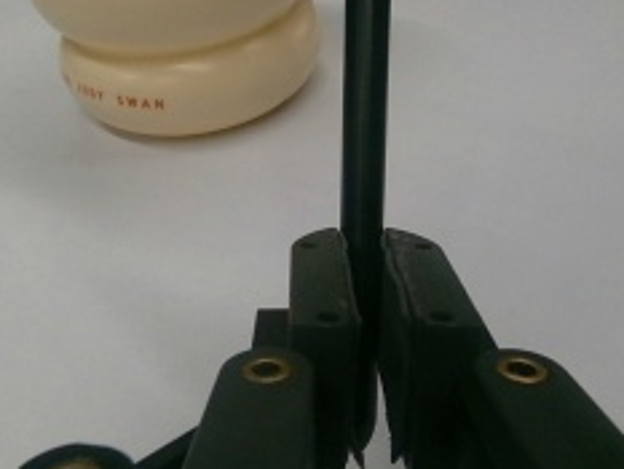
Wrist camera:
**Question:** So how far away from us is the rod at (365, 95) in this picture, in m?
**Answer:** 0.082

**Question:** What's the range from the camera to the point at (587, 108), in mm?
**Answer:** 216

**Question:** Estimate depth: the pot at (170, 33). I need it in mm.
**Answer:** 185

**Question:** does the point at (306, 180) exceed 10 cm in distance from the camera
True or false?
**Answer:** True

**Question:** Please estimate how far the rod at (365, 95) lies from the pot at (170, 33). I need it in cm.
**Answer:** 12.3

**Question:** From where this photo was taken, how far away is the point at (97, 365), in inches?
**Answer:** 5.9

